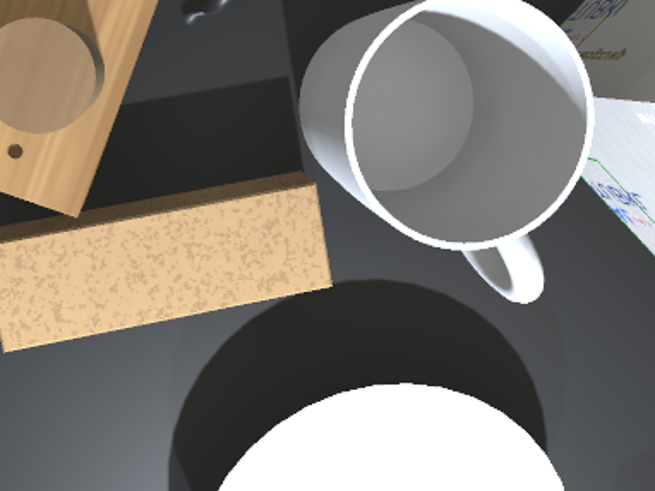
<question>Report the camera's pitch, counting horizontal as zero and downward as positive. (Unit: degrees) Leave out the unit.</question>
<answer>74</answer>
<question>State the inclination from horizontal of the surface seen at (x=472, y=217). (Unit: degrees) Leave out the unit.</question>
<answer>89</answer>
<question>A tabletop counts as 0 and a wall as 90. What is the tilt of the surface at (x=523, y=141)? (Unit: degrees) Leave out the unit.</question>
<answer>89</answer>
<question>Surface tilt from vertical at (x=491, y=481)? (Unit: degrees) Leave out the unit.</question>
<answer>54</answer>
